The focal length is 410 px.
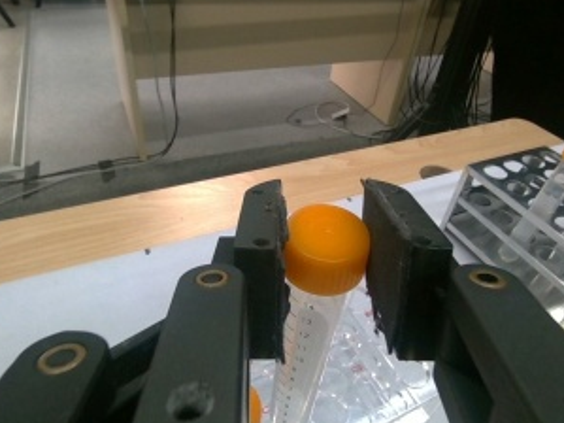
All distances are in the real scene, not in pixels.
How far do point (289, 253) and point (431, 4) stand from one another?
1825 mm

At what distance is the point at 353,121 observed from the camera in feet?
6.519

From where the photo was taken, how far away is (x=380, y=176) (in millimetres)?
487

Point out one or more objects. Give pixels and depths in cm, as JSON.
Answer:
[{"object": "orange-capped tube", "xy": [317, 295], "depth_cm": 9.7}]

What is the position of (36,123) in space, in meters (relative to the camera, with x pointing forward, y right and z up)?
(1.812, -1.094, 0.392)

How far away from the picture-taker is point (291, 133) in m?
1.868

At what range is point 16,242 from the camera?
361 mm

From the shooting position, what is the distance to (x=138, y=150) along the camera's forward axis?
163.0 cm

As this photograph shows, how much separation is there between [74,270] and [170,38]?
1.215 m

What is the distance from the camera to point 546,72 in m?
1.187

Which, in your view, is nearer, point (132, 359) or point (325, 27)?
point (132, 359)

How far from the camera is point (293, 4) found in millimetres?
1430

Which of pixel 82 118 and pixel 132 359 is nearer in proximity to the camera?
pixel 132 359

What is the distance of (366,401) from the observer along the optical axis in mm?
254

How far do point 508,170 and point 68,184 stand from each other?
1494 millimetres

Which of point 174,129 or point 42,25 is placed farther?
point 42,25

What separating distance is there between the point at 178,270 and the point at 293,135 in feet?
5.210

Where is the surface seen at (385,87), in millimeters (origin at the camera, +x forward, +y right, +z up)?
(1841, 467, 557)
